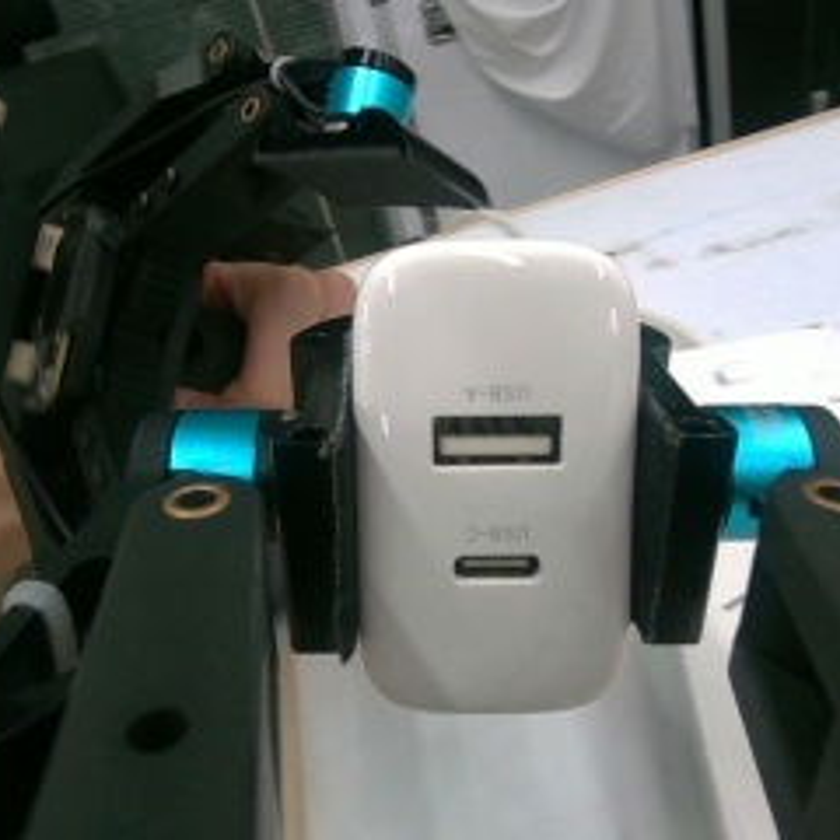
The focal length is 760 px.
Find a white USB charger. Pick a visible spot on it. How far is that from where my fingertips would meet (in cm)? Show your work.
Where the fingertips would meet: at (472, 463), depth: about 11.2 cm
White USB charger: at (495, 474), depth: about 9.5 cm
Ahead = object depth - fingertip depth = 9.5 - 11.2 = -1.7 cm
Right of the fingertips: about 0.1 cm
Down from the fingertips: about 0.0 cm
Distance = sqrt(ahead^2 + right^2 + down^2) = sqrt((-1.7)^2 + 0.1^2 + 0.0^2) = 1.7 cm
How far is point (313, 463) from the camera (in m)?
0.08
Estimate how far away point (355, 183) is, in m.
0.15
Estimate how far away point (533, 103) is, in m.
1.78
